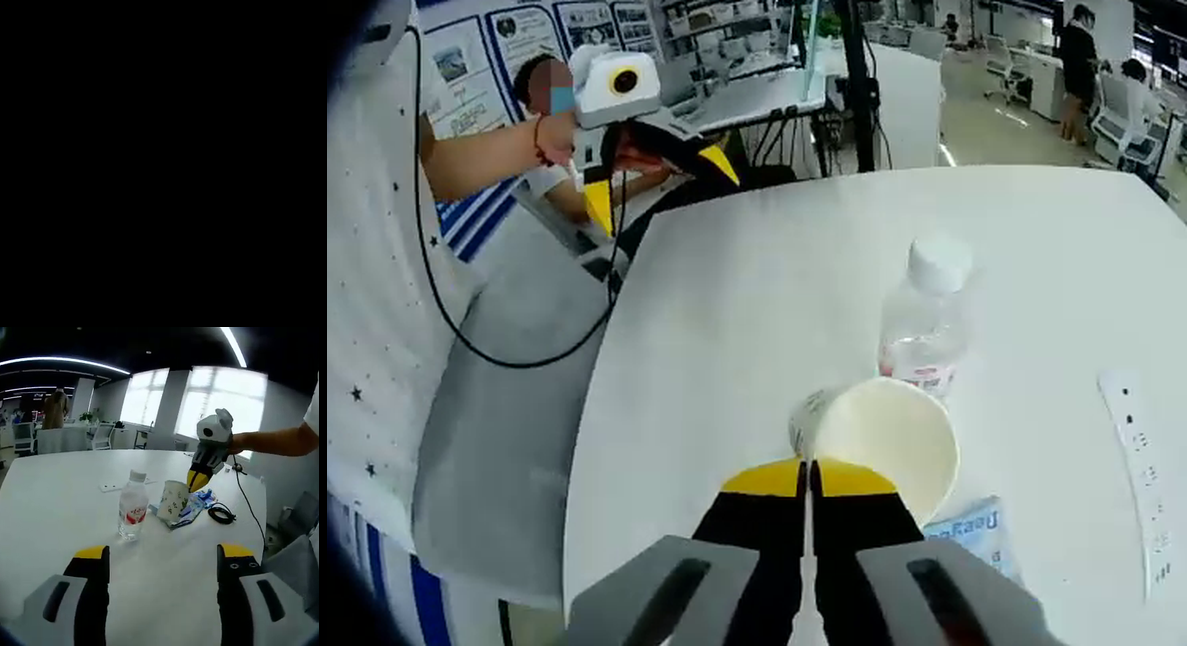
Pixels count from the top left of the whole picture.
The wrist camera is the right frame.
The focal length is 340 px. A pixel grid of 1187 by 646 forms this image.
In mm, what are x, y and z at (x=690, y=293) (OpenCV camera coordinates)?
(-86, -39, 432)

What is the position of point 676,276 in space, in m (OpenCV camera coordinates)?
(-0.114, -0.064, 0.461)

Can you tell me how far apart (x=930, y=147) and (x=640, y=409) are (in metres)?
2.139

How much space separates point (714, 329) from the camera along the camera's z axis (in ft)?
1.252

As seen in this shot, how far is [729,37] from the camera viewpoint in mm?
3012

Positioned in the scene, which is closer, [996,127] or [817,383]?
[817,383]

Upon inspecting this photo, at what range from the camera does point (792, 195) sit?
52.3 centimetres

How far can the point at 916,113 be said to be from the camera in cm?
151.4

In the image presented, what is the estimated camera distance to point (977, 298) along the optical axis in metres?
0.313

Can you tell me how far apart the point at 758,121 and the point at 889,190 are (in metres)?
0.234

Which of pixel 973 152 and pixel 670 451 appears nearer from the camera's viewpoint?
pixel 670 451

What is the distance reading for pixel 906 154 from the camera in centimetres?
174.3

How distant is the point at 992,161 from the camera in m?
1.800

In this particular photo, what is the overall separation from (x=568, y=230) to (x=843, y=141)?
81.36 inches

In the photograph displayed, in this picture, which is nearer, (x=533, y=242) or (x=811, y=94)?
(x=533, y=242)

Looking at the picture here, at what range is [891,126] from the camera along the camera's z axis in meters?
1.607

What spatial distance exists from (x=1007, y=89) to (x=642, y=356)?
188.87 inches

